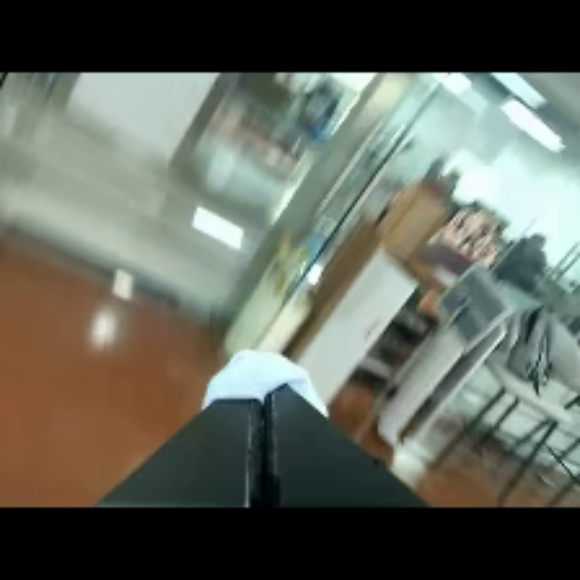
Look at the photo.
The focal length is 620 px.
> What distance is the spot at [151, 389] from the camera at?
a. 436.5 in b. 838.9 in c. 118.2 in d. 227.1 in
c
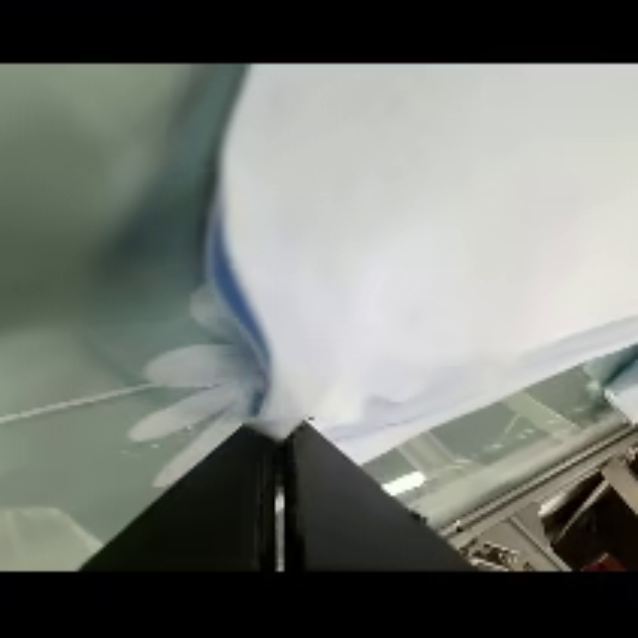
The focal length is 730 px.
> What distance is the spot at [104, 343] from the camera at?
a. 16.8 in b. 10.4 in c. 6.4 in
c
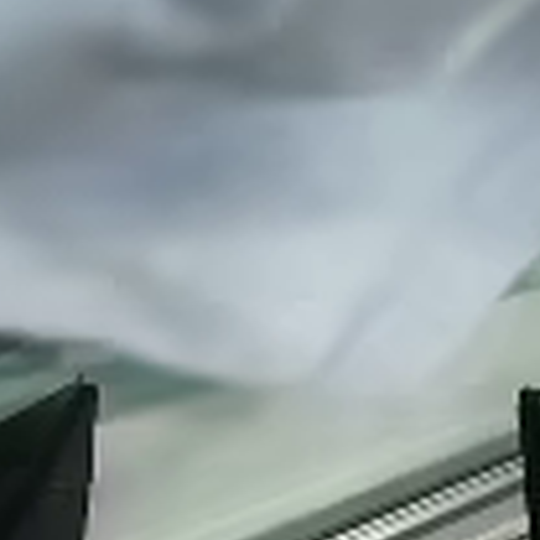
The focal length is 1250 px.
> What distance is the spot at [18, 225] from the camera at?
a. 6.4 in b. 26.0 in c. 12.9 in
a
